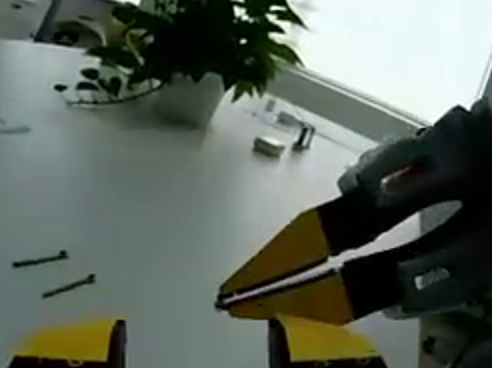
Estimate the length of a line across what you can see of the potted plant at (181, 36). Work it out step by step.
True size ~ 39.7 cm
Edges: (112, 13), (277, 68)
Size in pixels = sqrt((277 - 112)**2 + (68 - 13)**2) = 174 px
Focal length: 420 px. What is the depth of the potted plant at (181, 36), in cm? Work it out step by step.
Depth = focal length * true size / size in pixels = 420 * 39.7 / 174 = 95.8 cm
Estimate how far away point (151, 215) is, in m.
0.48
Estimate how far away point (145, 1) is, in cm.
303.6
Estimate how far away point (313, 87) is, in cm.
247.0
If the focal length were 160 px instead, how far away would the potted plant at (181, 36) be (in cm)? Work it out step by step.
Depth = focal length * true size / size in pixels = 160 * 39.7 / 174 = 36.5 cm
